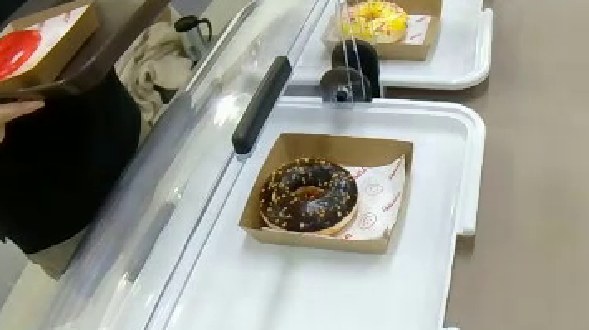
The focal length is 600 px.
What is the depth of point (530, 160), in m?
0.604
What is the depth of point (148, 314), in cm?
30.7
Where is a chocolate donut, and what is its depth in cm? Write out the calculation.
Position in the image: (309, 194)
Opposite edges: (259, 195), (357, 195)
Span in the image = 357 − 259 = 98 px
Real span ≈ 9.3 cm
Distance from the camera = focal length × real span / span in the image = 600 × 9.3 / 98 = 56.9 cm
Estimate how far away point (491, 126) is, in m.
0.646
